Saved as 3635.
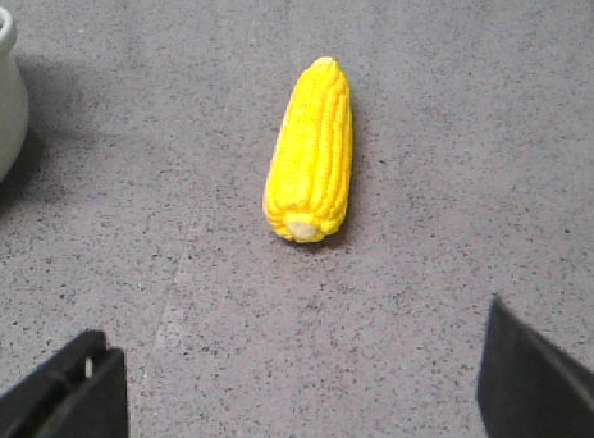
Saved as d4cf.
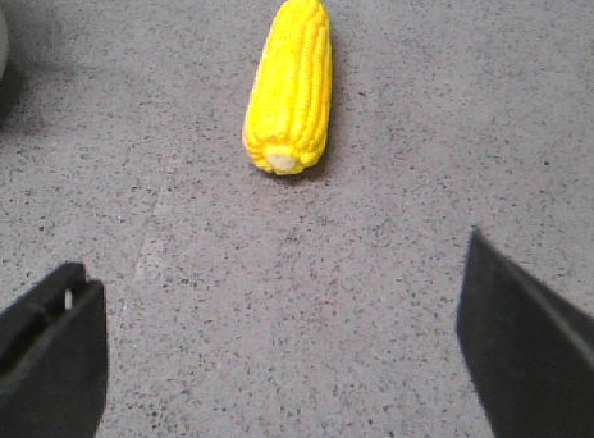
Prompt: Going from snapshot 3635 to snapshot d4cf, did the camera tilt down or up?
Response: down

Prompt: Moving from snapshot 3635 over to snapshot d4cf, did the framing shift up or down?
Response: down

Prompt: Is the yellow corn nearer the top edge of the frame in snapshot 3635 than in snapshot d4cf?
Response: no

